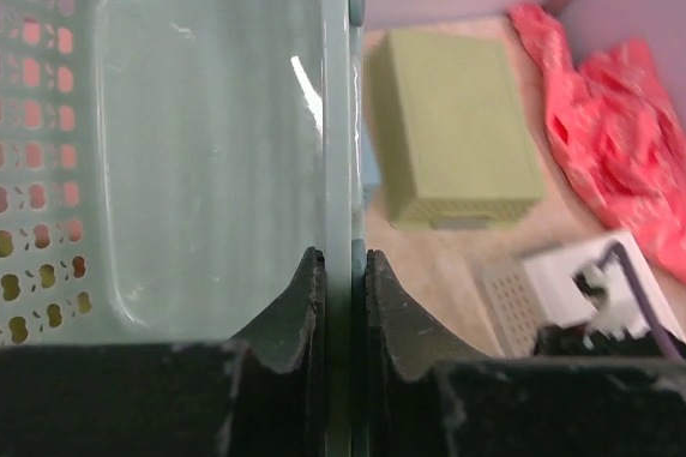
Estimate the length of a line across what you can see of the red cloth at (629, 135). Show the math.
Physical size ≈ 19.6 cm
Edges: (564, 170), (673, 112)
Size in pixels = √((673 − 564)² + (170 − 112)²) = 123 px
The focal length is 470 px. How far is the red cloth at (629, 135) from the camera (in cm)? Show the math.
Distance = focal length × physical size / size in pixels = 470 × 19.6 / 123 = 74.9 cm
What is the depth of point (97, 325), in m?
0.259
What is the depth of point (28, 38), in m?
0.237
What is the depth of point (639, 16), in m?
0.764
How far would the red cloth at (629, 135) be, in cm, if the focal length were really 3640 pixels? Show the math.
Distance = focal length × physical size / size in pixels = 3640 × 19.6 / 123 = 580.0 cm
